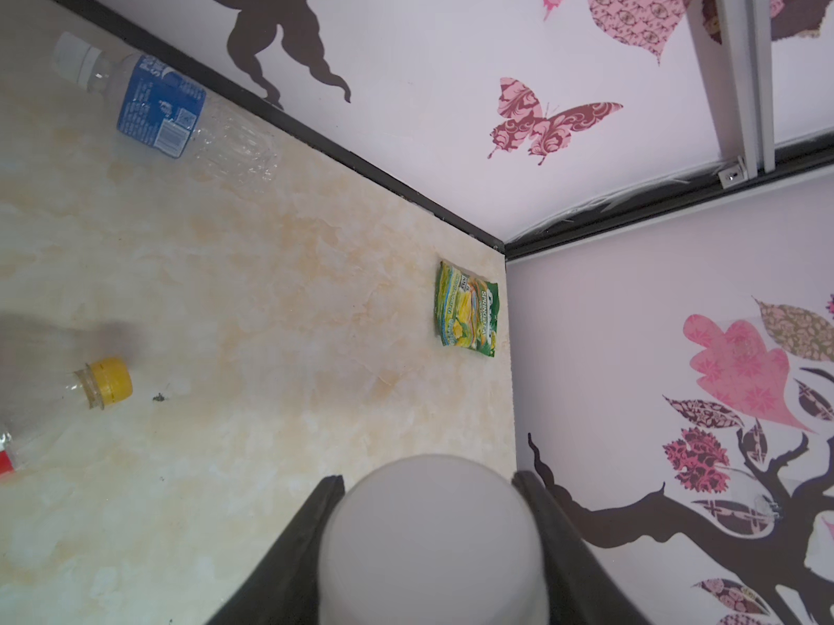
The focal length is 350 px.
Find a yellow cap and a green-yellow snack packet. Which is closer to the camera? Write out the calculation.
Yellow cap: pixel (109, 370), depth: about 24.0 cm
Green-yellow snack packet: pixel (466, 311), depth: about 58.5 cm
Comparison: 24.0 < 58.5
Closer to the camera: yellow cap
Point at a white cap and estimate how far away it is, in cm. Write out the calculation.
Pixel: (74, 57)
Opposite edges: (64, 78), (84, 41)
Size in pixels = sqrt((84 - 64)^2 + (78 - 41)^2) = 42 px
Physical size: about 3.1 cm
Depth = focal length * physical size / size in pixels = 350 * 3.1 / 42 = 25.8 cm
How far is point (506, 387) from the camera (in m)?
0.676
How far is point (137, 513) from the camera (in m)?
0.269
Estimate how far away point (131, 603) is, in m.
0.259
